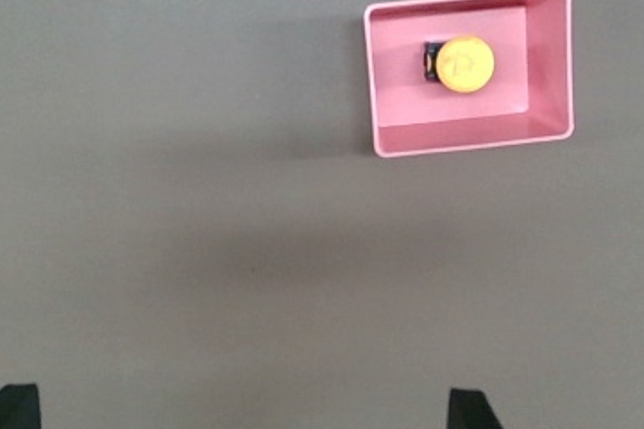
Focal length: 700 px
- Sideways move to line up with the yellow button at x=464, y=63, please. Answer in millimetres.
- 128mm to the right
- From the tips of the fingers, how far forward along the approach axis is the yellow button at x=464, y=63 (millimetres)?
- about 318mm
